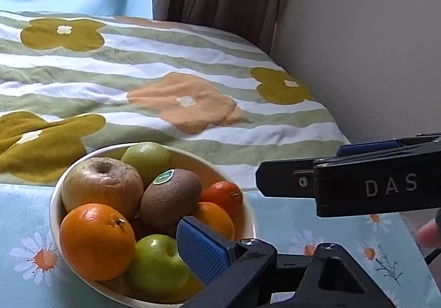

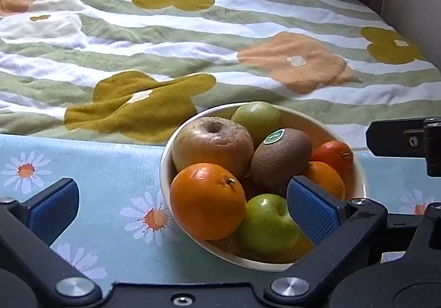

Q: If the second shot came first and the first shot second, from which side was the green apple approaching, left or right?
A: right
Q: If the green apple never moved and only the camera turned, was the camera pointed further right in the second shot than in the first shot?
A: no
